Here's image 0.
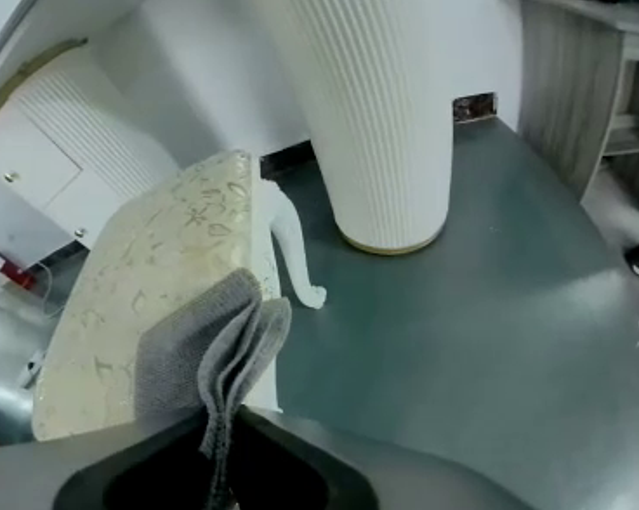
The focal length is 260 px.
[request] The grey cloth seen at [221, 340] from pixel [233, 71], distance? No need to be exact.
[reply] 35 inches
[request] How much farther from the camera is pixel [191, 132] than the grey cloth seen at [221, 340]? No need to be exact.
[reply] 28 inches
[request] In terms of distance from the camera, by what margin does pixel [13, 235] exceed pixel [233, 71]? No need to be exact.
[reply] 9 inches
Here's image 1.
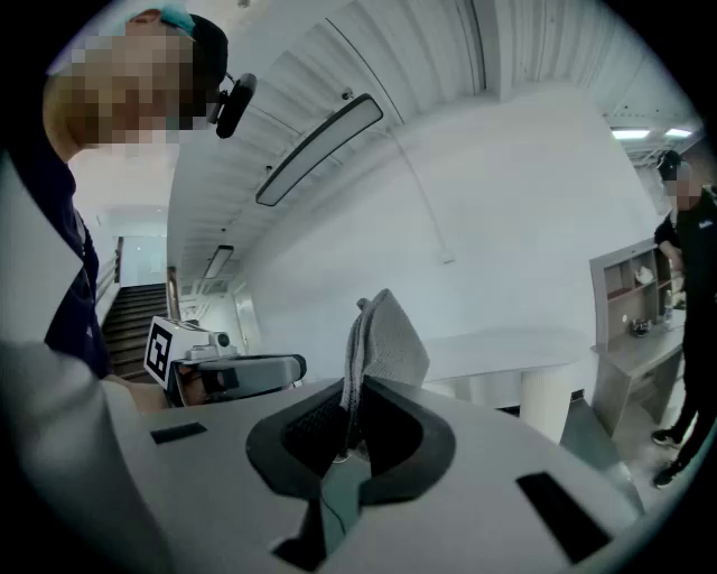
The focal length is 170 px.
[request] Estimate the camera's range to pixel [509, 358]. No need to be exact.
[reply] 36 inches
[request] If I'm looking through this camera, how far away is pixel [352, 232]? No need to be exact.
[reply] 59 inches
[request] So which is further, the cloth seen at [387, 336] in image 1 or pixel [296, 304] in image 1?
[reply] pixel [296, 304] in image 1
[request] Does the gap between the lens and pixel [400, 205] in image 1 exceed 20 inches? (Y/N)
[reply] Y
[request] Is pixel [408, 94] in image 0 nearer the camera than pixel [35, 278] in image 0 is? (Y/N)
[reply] Y
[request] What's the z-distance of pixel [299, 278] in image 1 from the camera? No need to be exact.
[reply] 76 inches
